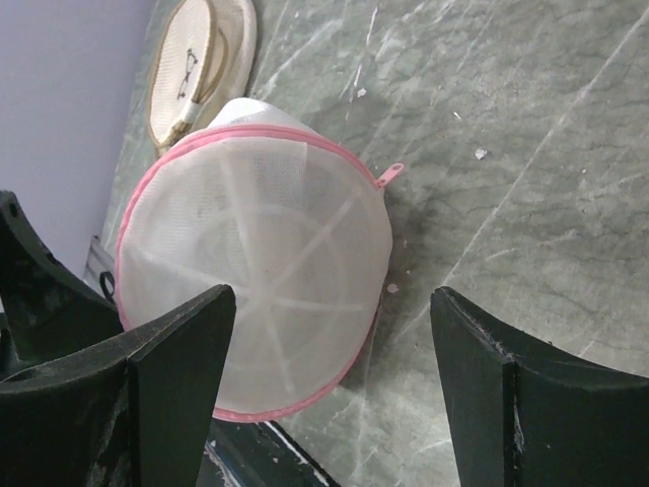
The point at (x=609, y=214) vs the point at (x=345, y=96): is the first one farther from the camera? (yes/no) no
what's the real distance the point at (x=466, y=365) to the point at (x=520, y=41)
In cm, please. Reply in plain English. The real-world distance between the point at (x=466, y=365) and the point at (x=520, y=41) is approximately 19.8 centimeters.
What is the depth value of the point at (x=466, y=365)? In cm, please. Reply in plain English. The distance from the camera to the point at (x=466, y=365) is 10.2 centimeters.
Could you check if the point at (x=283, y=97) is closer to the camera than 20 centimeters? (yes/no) no
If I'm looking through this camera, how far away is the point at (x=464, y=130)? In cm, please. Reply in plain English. Relative to the camera, the point at (x=464, y=130) sits at a depth of 24.6 centimeters.
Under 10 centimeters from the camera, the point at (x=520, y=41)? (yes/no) no
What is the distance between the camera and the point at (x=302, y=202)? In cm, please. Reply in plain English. The z-distance from the camera to the point at (x=302, y=202) is 21.3 centimeters.
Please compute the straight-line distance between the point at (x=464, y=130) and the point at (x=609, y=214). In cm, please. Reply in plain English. The estimated distance from the point at (x=609, y=214) to the point at (x=464, y=130) is 9.1 centimeters.
